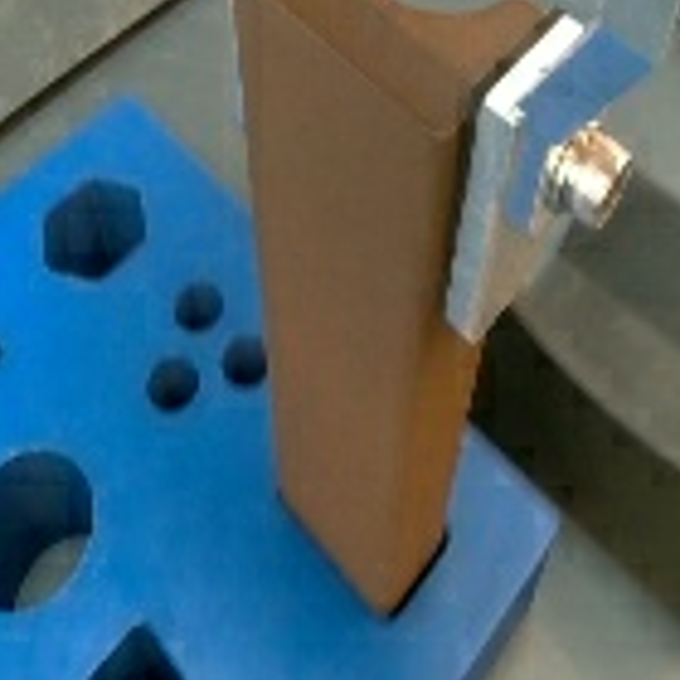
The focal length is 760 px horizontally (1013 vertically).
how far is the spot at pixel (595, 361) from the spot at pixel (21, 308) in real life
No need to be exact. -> 23cm
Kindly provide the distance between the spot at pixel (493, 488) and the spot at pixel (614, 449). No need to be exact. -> 5cm
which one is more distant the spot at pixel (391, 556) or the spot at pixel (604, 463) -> The spot at pixel (604, 463)
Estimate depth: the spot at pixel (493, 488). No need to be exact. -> 24cm
